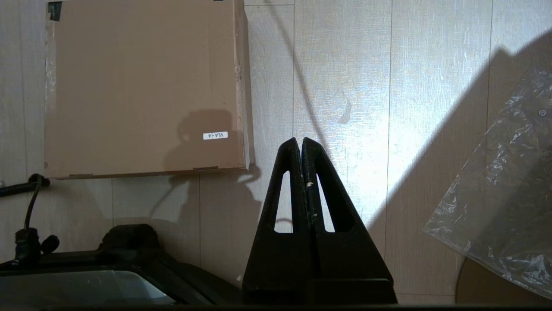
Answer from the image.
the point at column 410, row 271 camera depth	24.7 inches
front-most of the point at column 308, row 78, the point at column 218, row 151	the point at column 218, row 151
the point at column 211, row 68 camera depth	19.8 inches
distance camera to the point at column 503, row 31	25.8 inches
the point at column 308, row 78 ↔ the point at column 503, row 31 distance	19.0 inches
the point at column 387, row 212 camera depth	25.2 inches
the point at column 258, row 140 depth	25.9 inches
